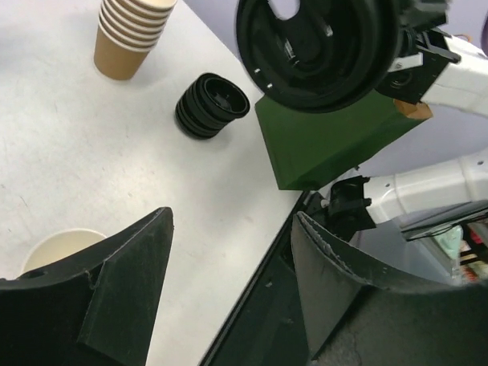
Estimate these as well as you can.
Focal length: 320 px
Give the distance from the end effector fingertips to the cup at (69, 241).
25.7 centimeters
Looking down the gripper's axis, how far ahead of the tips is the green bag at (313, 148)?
31.6 centimeters
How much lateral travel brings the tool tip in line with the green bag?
right: 12.6 centimeters
